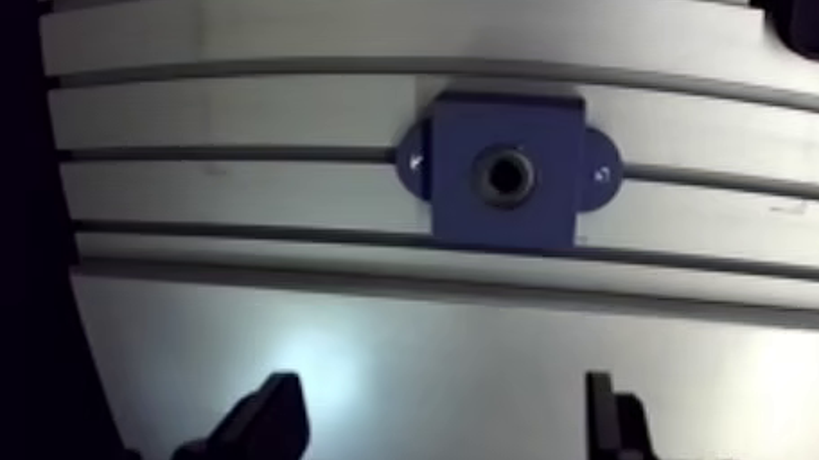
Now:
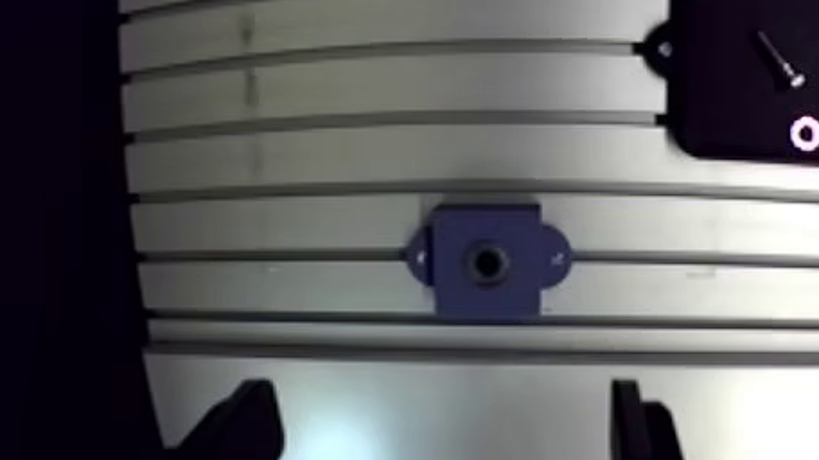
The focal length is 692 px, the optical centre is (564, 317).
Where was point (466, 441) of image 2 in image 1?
[466, 394]
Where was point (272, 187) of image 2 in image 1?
[222, 64]
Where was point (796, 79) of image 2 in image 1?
out of view
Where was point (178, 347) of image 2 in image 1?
[112, 268]
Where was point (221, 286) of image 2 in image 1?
[161, 191]
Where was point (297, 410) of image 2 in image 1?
[255, 347]
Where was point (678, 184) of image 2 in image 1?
[772, 89]
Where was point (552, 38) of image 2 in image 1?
out of view
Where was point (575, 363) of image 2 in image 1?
[610, 310]
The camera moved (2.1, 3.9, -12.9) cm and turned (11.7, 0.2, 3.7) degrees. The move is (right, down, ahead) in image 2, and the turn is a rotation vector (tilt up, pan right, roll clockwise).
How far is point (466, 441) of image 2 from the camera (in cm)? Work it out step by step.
Match in image 1: (466, 394)
Lens distortion: small
With the camera's turn undone = (466, 394) rotated by (-11.7, -0.2, -3.7) degrees = (469, 549)
Disparity in y = 549 − 441 = 108 px
Pixels from centre = 549 − 317 = 232 px
Depth = (focal length × move down − pixels from centre × move ahead) / disparity = (692 × 3.9 − 232 × (-12.9)) / 108 = (2698.8 − (-2992.8)) / 108 = 5691.6 / 108 = 52.7 cm
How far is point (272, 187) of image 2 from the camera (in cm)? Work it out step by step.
Match in image 1: (222, 64)
Lens distortion: too large to triangulate
Depth ≈ 48.4 cm
